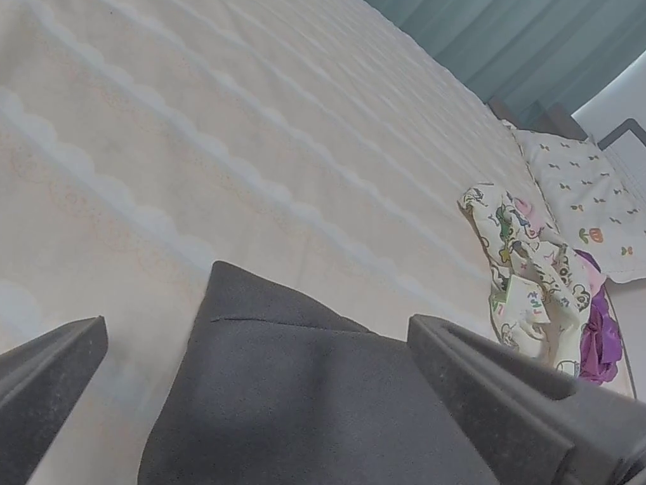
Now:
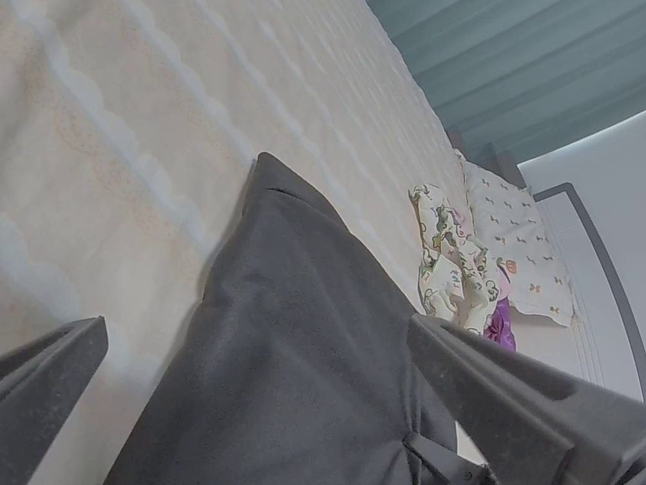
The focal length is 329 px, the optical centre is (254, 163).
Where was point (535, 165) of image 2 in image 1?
[590, 109]
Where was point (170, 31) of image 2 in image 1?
[79, 138]
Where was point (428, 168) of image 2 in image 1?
[477, 159]
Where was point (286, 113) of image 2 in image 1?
[263, 181]
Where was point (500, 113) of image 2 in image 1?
[538, 67]
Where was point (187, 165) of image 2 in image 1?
[114, 314]
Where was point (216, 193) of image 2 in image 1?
[162, 338]
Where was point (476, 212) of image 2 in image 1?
[544, 184]
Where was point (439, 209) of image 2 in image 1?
[499, 213]
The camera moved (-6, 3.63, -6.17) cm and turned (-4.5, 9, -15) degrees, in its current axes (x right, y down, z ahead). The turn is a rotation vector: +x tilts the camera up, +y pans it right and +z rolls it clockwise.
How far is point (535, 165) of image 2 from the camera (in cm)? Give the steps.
In image 1: (590, 109)
Lens distortion: too large to triangulate
Estimated depth ≈ 139.5 cm
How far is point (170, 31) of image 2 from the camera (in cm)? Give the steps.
In image 1: (79, 138)
Lens distortion: too large to triangulate
Estimated depth ≈ 22.0 cm
